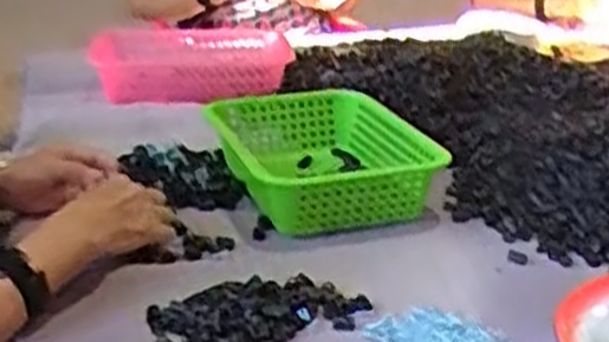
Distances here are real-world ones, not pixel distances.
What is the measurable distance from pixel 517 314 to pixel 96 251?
0.386m

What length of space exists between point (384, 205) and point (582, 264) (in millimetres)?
208

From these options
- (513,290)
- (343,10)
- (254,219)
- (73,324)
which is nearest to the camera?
(73,324)

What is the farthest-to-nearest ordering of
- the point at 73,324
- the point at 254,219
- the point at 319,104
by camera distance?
the point at 319,104
the point at 254,219
the point at 73,324

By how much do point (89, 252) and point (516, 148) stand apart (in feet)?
1.895

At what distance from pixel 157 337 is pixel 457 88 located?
723 mm

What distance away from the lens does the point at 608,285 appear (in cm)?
77.5

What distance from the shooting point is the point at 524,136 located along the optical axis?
120.7 centimetres

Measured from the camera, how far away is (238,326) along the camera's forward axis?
30.90 inches

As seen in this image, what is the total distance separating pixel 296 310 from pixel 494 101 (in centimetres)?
65.4

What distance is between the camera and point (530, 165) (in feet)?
3.435

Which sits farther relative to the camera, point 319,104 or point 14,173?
point 319,104

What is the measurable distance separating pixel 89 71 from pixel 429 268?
0.543m

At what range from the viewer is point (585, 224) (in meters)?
0.955

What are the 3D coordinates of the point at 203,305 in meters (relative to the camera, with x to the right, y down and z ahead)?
(-0.086, 0.115, 0.811)

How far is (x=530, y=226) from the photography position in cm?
97.9

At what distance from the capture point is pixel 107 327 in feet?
2.558

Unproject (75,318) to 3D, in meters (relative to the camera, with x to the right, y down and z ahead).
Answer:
(-0.192, 0.124, 0.796)

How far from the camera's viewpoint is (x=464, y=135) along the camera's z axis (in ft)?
3.883

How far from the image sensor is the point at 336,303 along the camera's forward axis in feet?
2.757

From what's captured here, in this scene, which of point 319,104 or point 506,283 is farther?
point 319,104

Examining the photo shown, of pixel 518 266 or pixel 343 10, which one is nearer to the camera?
pixel 518 266

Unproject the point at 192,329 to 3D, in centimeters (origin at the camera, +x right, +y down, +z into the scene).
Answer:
(-9.2, 13.0, 77.6)
